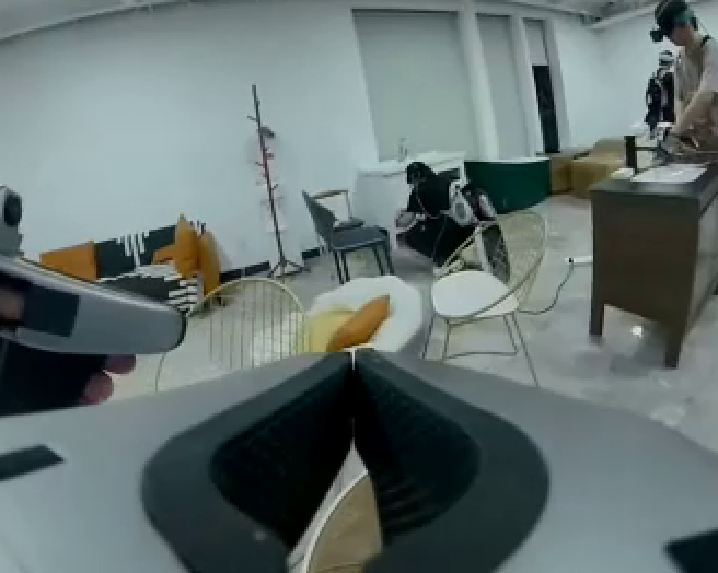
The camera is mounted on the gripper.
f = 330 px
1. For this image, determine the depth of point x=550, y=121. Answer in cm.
~410.8 centimeters.
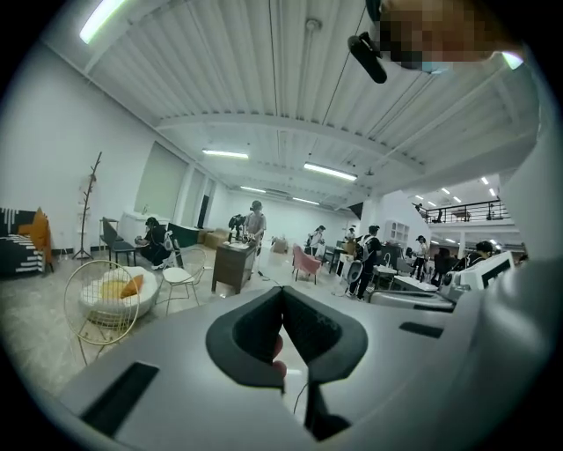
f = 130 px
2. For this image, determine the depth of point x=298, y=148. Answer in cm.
~257.6 centimeters.
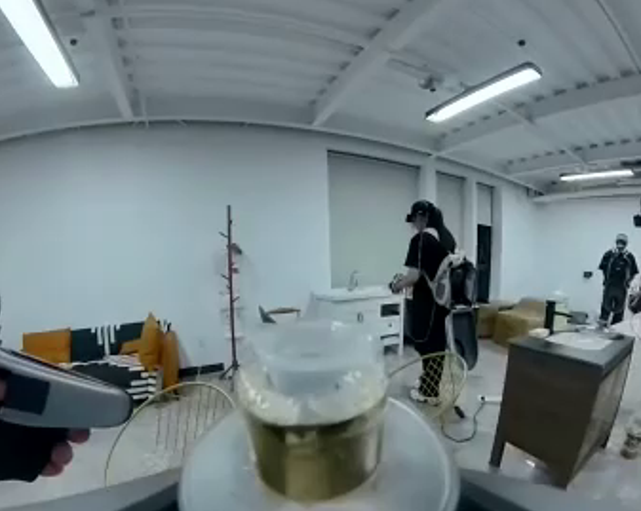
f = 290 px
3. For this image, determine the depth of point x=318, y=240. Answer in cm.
~345.7 centimeters.
